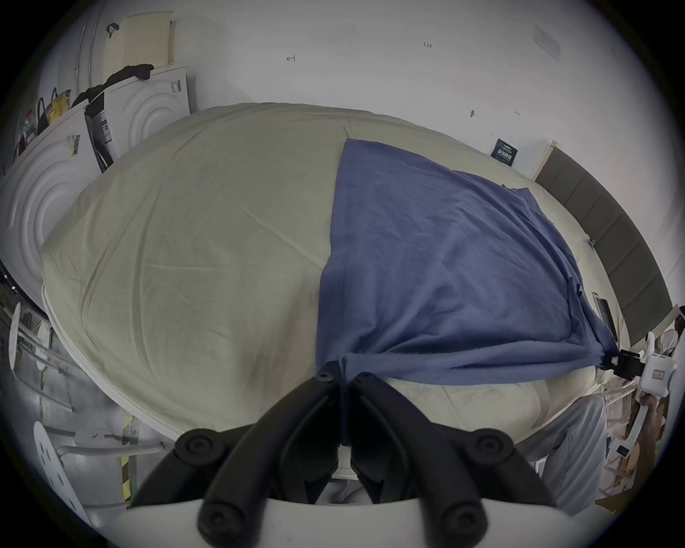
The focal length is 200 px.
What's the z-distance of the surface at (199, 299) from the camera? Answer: about 15.1cm
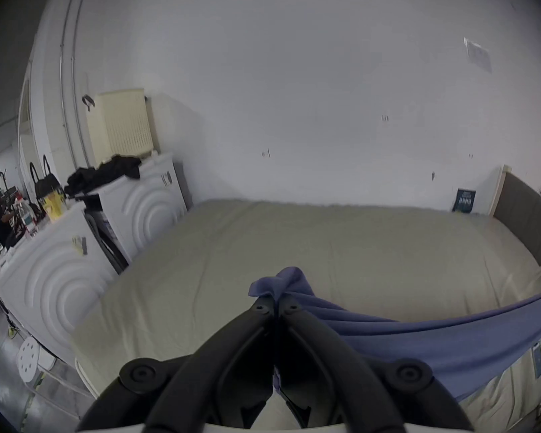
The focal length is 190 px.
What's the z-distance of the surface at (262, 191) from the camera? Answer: about 117.3cm
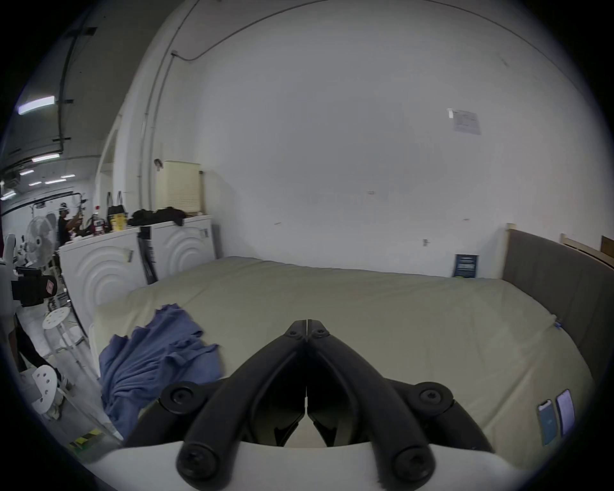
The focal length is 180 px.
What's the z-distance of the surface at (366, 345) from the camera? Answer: about 44.4cm
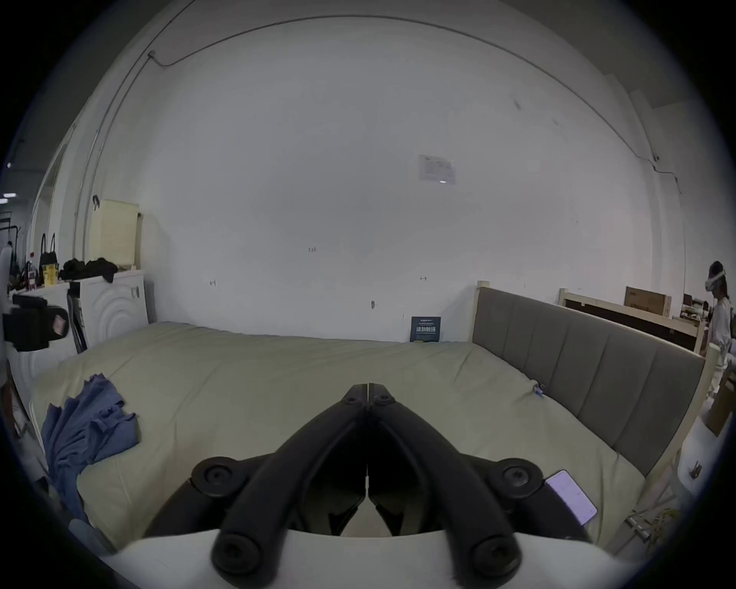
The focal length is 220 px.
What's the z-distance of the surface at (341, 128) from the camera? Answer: about 101.7cm
